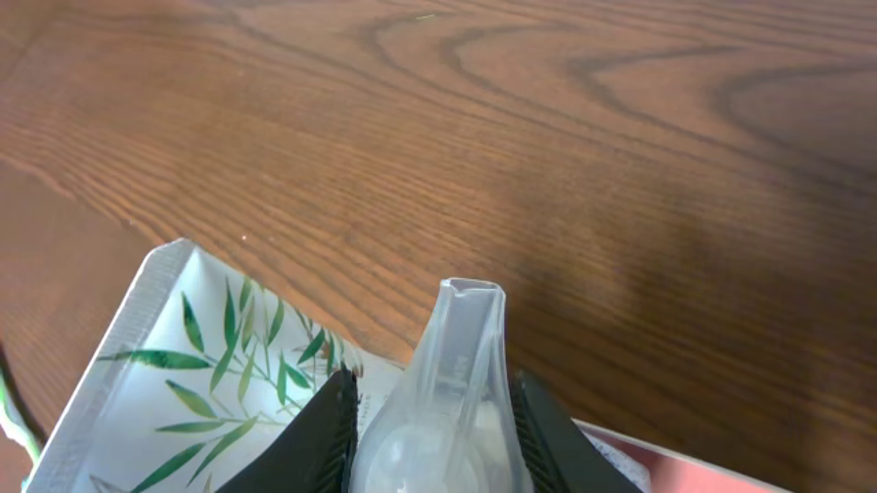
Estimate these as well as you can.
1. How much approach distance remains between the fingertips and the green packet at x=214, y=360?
Close to 2.2cm.
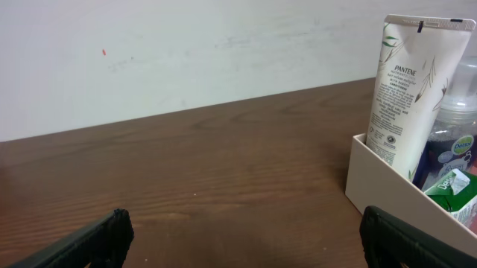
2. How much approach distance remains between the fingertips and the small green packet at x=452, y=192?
Close to 9.9cm.
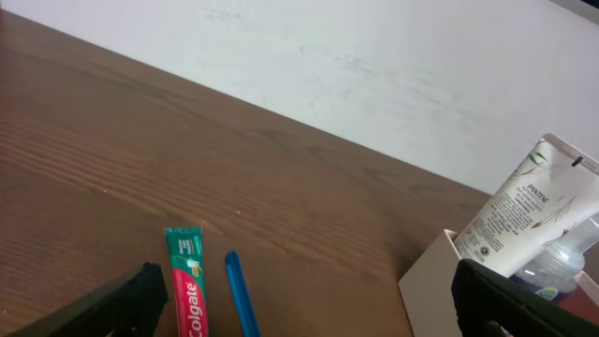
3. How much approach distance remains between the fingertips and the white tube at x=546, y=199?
Close to 12.7cm.
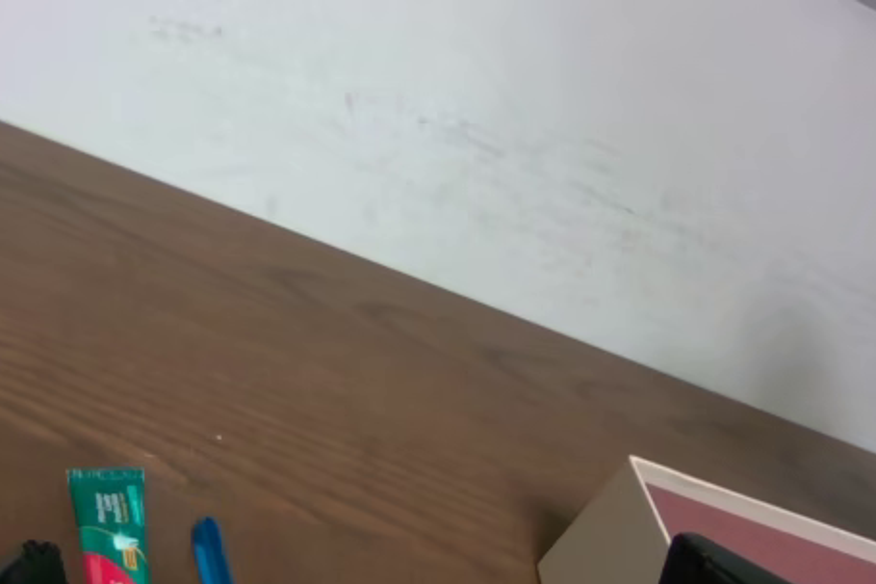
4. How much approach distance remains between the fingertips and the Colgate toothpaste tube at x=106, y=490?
Close to 15.5cm.
